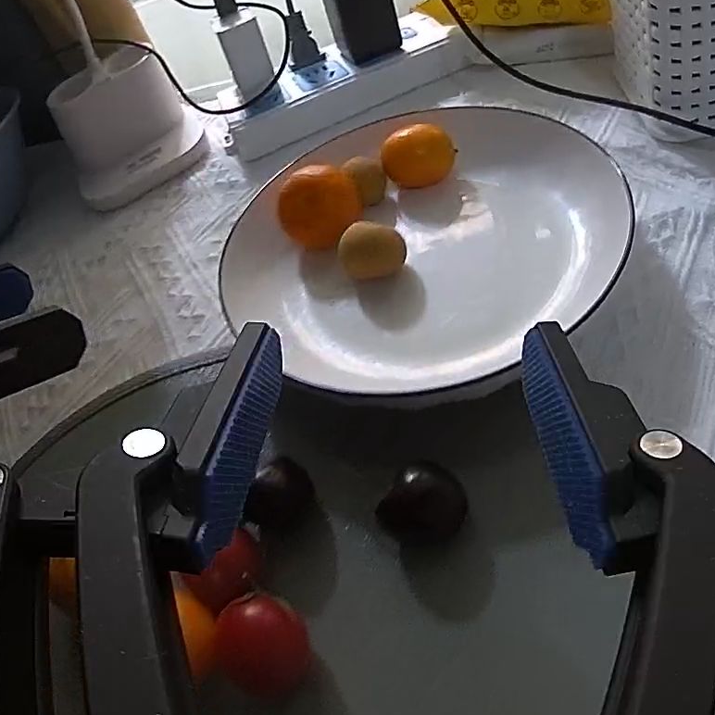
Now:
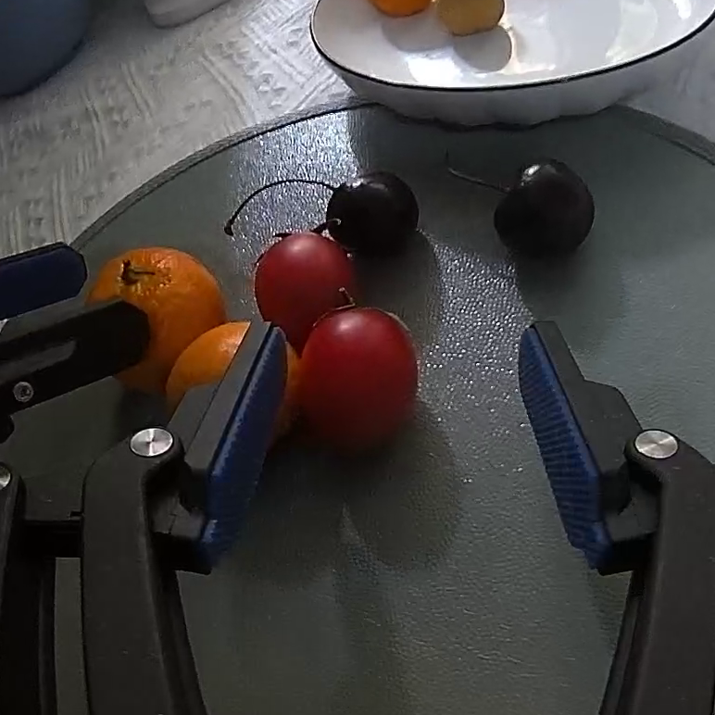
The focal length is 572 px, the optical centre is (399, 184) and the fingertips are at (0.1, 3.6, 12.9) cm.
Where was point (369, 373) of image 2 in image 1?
[267, 652]
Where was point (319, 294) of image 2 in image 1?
[229, 576]
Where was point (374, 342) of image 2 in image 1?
[270, 624]
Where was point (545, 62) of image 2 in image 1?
[446, 317]
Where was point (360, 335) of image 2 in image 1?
[259, 619]
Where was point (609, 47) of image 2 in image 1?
[511, 301]
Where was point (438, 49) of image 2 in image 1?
[343, 298]
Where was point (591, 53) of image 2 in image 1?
[491, 306]
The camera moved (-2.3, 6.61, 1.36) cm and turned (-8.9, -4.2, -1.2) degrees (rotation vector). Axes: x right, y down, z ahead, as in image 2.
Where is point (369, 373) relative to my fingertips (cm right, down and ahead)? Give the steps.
Same point in image 1: (267, 652)
Lens distortion: too large to triangulate
Depth ≈ 12.0 cm
Right of the camera ≈ -0.7 cm
Down from the camera ≈ 4.1 cm
From the fingertips = (right, down, depth) - fingertips = (-0.7, 4.1, 12.0) - (0.1, 3.6, 12.9) = (-0.8, 0.5, -0.9) cm
Would closing now pinch that exact spot? yes
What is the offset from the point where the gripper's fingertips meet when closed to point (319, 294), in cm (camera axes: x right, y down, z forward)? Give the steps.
Same point in image 1: (229, 576)
Lens distortion: too large to triangulate
Depth ≈ 14.3 cm
Right of the camera = (x - centre x) * depth / focal length = (319 - 399) * 14.3 / 572 = -2.0 cm
Down from the camera = (y - centre y) * depth / focal length = (294 - 184) * 14.3 / 572 = 2.8 cm
From the fingertips = (right, down, depth) - fingertips = (-2.0, 2.8, 14.3) - (0.1, 3.6, 12.9) = (-2.1, -0.8, 1.4) cm
Would closing now pinch that exact spot? no
